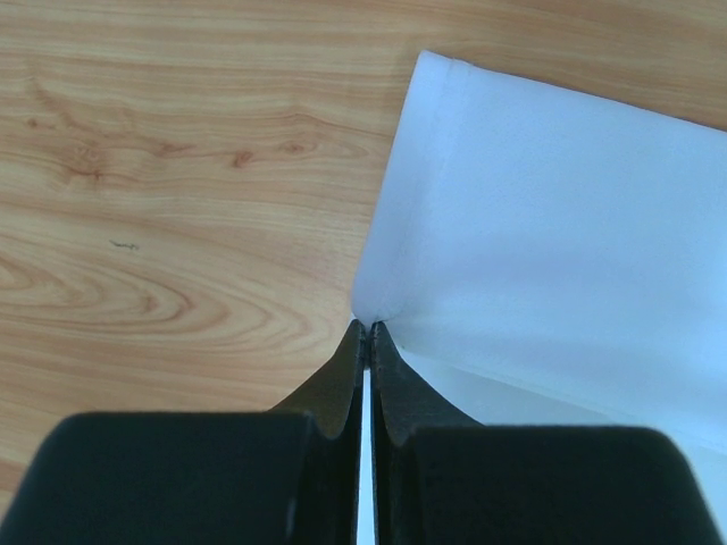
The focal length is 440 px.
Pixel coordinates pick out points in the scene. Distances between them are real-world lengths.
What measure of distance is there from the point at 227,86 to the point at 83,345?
5.39 inches

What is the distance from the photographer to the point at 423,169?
16.3 cm

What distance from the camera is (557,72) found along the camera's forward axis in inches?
5.82

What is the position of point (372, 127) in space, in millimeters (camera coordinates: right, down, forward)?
(0, -54, 162)

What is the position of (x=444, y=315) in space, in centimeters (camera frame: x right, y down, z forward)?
(2.9, 1.5, 17.5)

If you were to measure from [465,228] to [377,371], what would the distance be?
0.272 ft

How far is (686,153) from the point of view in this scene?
0.480ft

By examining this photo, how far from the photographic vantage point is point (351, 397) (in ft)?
0.28

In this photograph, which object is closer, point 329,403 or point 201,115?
point 329,403

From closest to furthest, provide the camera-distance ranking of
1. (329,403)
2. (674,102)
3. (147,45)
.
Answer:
1. (329,403)
2. (674,102)
3. (147,45)

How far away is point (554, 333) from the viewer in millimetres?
169

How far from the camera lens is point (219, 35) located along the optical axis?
0.16 metres

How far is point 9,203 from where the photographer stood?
0.631ft

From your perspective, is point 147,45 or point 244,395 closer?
point 147,45

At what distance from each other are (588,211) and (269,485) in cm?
15.6

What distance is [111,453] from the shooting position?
31mm

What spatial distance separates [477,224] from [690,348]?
0.09 metres

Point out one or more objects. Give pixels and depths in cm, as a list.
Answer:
- cloth [545, 250]: 16.1 cm
